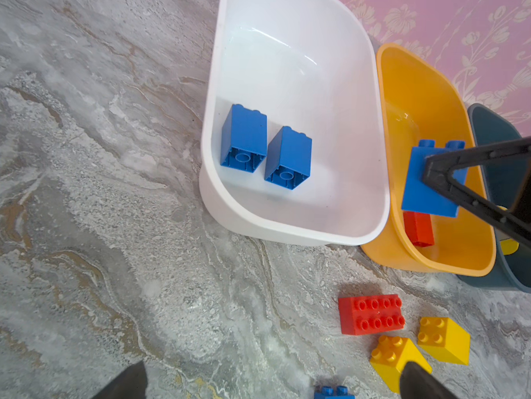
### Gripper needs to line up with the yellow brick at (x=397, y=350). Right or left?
Right

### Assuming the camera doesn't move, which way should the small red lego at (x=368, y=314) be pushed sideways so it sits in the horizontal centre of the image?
Left

